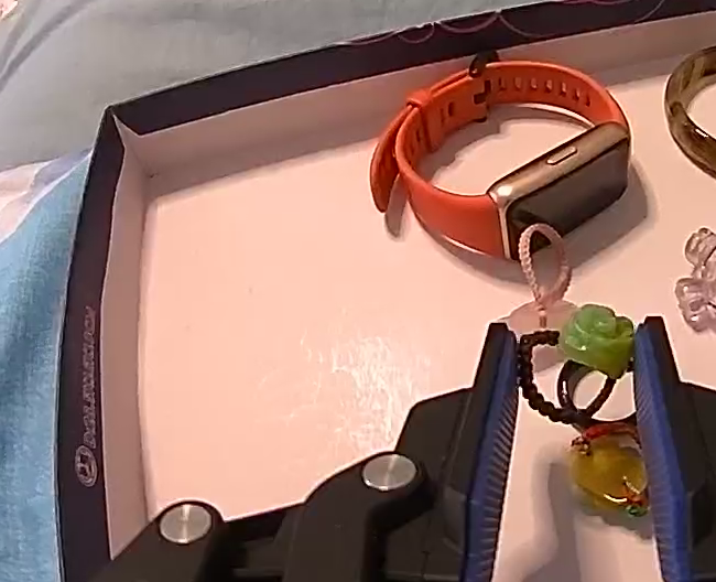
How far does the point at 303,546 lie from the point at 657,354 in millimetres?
65

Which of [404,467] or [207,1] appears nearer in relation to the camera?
[404,467]

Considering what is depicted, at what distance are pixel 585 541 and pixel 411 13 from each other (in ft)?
1.036

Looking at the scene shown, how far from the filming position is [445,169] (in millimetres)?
200

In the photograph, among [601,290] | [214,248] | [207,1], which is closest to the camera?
[601,290]

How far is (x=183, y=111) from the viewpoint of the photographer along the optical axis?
8.14 inches

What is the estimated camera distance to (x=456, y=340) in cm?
16.8

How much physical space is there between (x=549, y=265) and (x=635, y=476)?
0.064 m

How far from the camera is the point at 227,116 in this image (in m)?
0.209

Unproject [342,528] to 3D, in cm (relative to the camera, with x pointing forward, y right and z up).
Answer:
(7.8, -0.3, -2.8)

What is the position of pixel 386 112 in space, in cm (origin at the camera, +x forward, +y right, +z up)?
(21.0, 0.8, 5.6)

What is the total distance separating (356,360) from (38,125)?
300 millimetres

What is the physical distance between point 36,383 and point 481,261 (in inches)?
5.32

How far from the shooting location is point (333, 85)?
205 mm

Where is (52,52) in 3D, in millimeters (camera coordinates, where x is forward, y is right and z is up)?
(400, -213, 140)

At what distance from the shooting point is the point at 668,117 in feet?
0.615

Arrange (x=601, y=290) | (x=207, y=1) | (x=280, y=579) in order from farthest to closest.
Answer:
(x=207, y=1) → (x=601, y=290) → (x=280, y=579)

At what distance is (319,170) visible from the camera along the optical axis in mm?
210

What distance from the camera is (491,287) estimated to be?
0.174 metres

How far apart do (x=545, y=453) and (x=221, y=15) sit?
0.330m

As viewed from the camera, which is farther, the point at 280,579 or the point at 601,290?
the point at 601,290

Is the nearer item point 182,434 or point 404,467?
point 404,467

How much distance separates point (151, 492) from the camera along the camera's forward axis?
16.2cm
